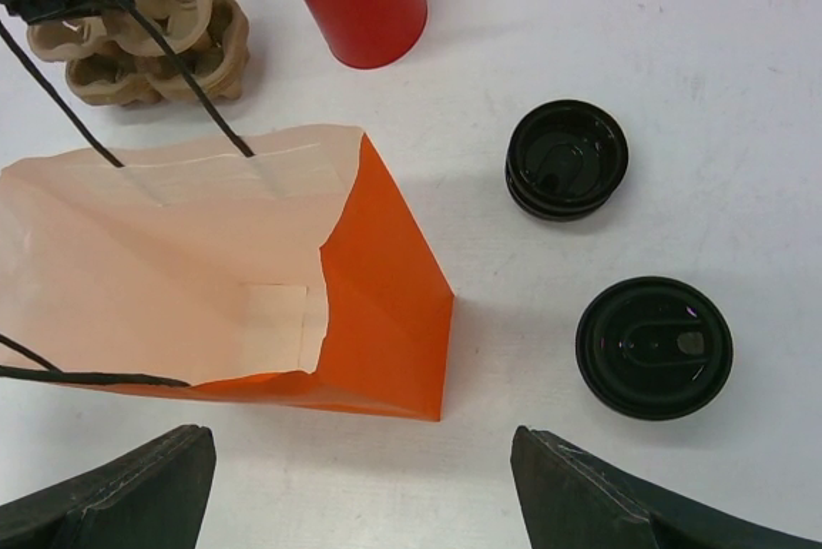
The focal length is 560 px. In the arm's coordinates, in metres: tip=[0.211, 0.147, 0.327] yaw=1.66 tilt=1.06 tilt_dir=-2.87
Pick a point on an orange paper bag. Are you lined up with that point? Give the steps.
Orange paper bag: at (275, 277)
Going straight down, the gripper lands at: (481, 424)
Gap right in the image ≈ -0.171 m
Gap up in the image ≈ 0.128 m
Image right, in the arm's axes = (cos(yaw), sin(yaw)) = (cos(1.66), sin(1.66)) = (-0.089, 0.996)
Image up, in the arm's axes = (-sin(yaw), cos(yaw)) = (-0.996, -0.089)
Move = gap right * image right + gap up * image up = -0.171 * (-0.089, 0.996) + 0.128 * (-0.996, -0.089) = (-0.112, -0.182) m
Target = tip + move = (0.211, 0.147) + (-0.112, -0.182) = (0.099, -0.035) m
Distance to move = sqrt((-0.112)^2 + (-0.182)^2) = 0.214 m
Lined up (within 0.02 m)? 0.214 >= 0.02, so no
